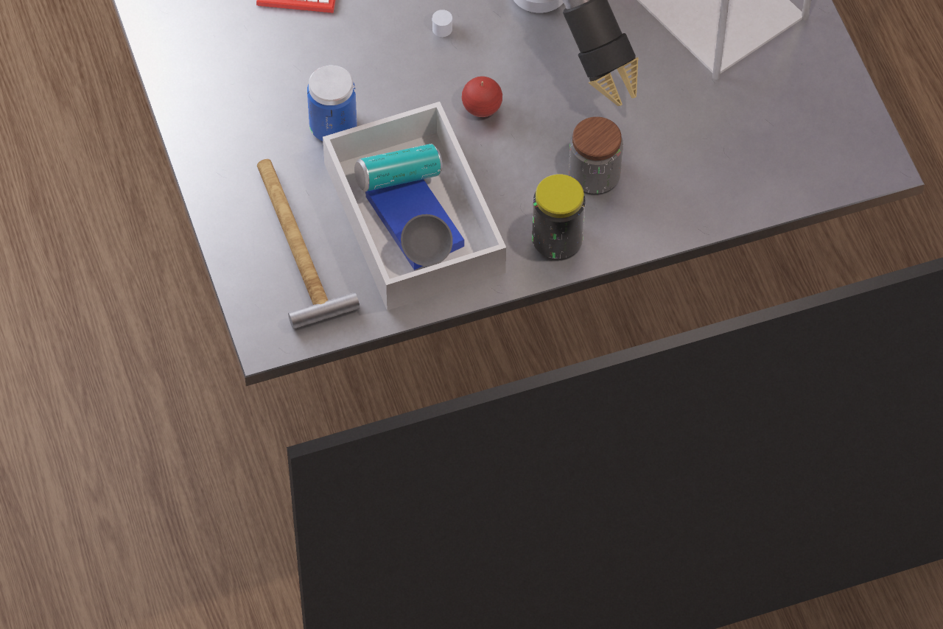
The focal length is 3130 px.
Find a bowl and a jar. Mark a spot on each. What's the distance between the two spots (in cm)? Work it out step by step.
Bowl: pixel (426, 239), depth ~ 495.5 cm
Jar: pixel (596, 155), depth ~ 495.8 cm
Offset across the image ~ 30.0 cm
Depth offset = 495.8 - 495.5 = 0.3 cm
Total distance = sqrt(offset across the image**2 + depth offset**2) = sqrt(30.0**2 + 0.3**2) = 30.0 cm
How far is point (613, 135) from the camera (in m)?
4.978
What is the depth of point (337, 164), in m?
4.985
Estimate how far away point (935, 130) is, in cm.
600.7
